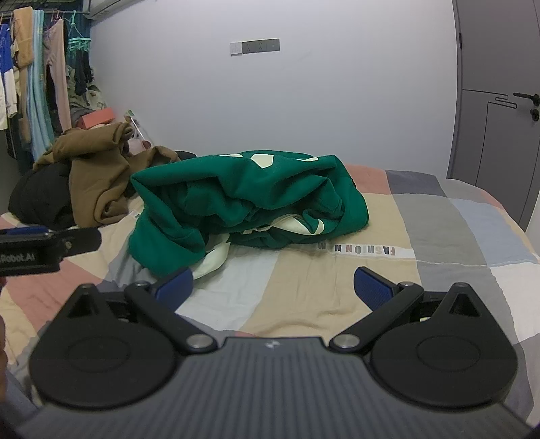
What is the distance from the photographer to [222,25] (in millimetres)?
1353

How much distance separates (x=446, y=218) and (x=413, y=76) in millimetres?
1296

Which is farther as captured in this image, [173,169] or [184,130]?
[184,130]

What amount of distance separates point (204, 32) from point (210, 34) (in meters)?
0.055

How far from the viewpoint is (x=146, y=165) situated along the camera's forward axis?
680 millimetres

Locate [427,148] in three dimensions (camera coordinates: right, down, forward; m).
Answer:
(1.077, -0.428, 1.451)

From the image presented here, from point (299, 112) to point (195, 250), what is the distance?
4.699 ft

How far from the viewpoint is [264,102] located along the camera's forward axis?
62.42 inches

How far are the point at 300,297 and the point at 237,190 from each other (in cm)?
18.2

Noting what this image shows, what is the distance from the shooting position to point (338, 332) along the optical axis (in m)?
0.273

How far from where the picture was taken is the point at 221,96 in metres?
1.612

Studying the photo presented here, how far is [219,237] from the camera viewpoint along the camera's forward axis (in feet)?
1.354

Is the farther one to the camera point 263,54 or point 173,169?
point 263,54

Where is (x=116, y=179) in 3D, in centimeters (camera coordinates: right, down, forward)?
(-42.7, -8.4, 58.1)

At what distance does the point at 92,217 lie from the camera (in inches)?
18.95

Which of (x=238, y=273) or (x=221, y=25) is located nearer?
(x=238, y=273)

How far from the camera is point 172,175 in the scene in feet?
1.121

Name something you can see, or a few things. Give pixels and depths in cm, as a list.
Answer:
- crumpled green sweatshirt [236, 199]: 37.8 cm
- brown hoodie [98, 168]: 56.7 cm
